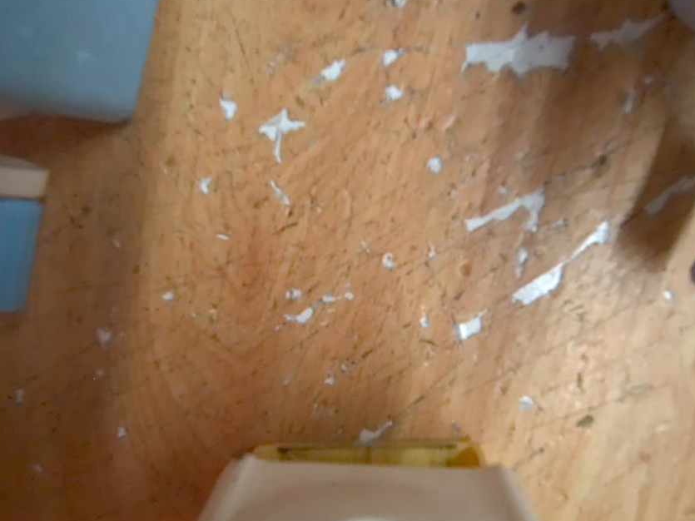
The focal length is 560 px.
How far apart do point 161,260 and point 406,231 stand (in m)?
0.05

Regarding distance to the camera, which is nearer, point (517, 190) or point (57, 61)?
point (57, 61)

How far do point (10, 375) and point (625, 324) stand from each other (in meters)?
0.13

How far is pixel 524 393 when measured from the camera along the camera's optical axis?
0.12m

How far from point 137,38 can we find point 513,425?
0.10 m

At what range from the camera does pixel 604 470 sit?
11.8 cm

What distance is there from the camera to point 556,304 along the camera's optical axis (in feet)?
0.37

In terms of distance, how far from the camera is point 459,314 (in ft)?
0.38

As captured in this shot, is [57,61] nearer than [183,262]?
Yes

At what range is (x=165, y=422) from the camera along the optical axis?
0.12m

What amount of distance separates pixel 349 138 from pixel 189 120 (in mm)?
31

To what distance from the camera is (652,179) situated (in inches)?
4.32

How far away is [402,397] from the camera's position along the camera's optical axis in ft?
0.38

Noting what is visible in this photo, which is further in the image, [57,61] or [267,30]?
[267,30]

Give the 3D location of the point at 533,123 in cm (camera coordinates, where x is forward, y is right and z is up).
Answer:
(10.9, 3.6, 2.4)

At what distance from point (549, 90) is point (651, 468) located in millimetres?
79

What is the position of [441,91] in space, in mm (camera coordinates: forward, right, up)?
(109, 18, 30)

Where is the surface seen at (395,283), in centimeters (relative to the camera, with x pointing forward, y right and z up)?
(11.4, 1.0, -0.5)

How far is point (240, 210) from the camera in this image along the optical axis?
114 mm

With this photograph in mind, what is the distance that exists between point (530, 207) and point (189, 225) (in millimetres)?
68

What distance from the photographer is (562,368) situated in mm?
115
